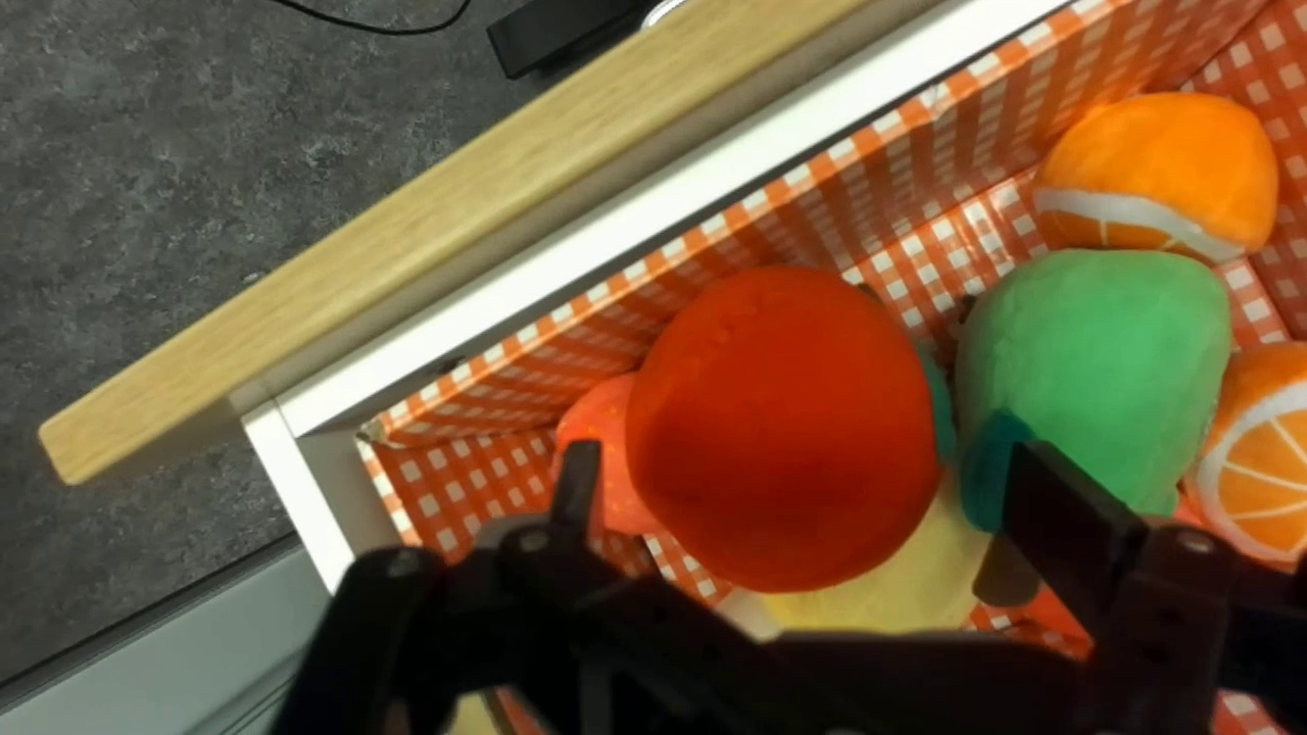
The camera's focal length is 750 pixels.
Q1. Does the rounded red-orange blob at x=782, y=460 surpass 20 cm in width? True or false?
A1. False

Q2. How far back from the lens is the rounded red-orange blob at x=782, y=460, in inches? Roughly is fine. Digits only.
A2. 7

